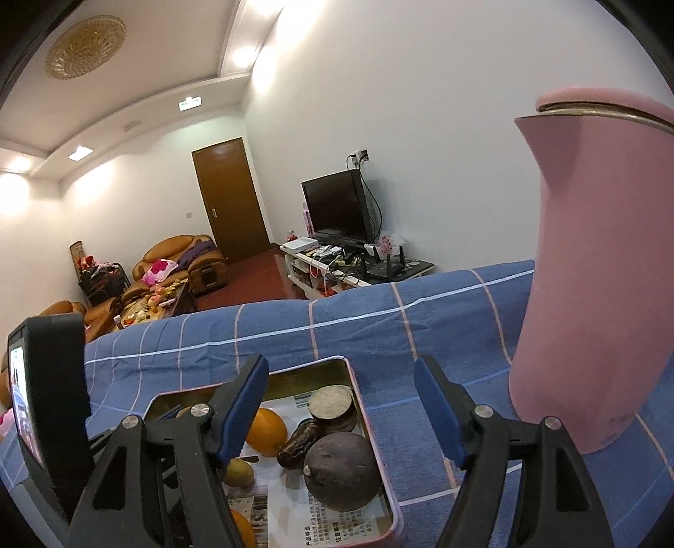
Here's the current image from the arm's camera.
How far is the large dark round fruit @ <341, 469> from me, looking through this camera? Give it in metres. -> Approximately 0.11 metres
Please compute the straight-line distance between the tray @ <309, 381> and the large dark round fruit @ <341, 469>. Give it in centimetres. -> Approximately 11 centimetres
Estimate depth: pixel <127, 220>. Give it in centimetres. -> Approximately 299 centimetres
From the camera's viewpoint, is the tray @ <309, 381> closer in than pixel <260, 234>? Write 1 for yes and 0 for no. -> 1
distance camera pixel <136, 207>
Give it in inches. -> Approximately 119 inches
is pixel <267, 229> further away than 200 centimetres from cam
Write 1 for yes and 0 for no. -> 1
